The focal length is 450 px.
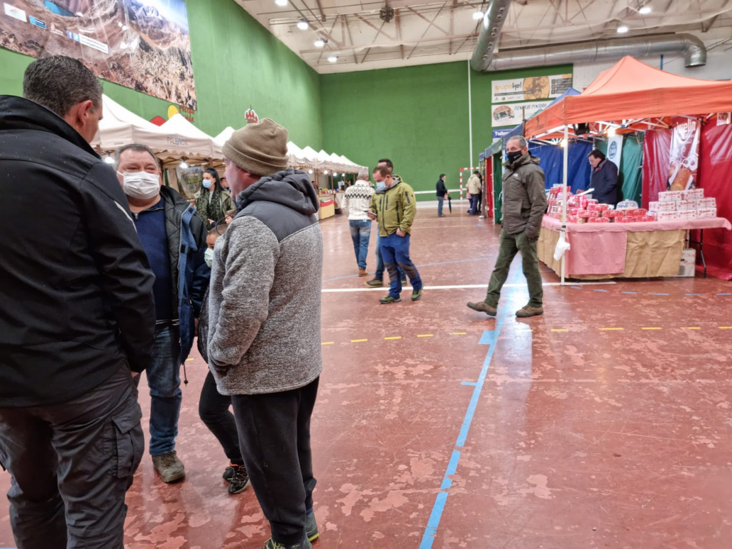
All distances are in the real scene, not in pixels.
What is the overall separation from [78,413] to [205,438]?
1687mm

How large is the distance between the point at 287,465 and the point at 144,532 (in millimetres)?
997

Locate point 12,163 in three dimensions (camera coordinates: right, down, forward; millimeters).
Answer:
(-940, -296, 1206)

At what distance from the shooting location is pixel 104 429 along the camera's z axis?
1375mm

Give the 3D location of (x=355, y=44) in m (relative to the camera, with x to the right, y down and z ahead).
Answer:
(-0.45, -10.30, 20.34)

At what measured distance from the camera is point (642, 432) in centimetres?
264

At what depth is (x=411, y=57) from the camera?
22938 mm

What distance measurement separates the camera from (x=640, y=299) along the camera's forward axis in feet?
17.4

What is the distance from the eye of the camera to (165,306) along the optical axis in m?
2.26

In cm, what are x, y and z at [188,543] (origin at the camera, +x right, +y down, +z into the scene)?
(-79, 119, 200)

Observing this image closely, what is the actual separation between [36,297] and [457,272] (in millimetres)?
6480

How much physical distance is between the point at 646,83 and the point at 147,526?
269 inches

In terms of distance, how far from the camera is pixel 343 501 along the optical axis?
222 centimetres

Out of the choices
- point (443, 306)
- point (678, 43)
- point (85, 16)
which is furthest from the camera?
point (678, 43)

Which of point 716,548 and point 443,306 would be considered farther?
point 443,306

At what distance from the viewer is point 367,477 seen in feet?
7.81

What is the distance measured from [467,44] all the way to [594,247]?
62.0 ft

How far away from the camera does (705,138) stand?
662 cm

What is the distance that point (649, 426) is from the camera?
2.70 m

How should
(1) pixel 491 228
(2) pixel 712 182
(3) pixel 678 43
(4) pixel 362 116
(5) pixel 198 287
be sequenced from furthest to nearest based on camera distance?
(4) pixel 362 116, (3) pixel 678 43, (1) pixel 491 228, (2) pixel 712 182, (5) pixel 198 287

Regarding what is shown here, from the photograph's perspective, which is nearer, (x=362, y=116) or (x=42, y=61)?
(x=42, y=61)

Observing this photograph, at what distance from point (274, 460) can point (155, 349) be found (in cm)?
104

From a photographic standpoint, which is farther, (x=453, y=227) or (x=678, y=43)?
(x=678, y=43)
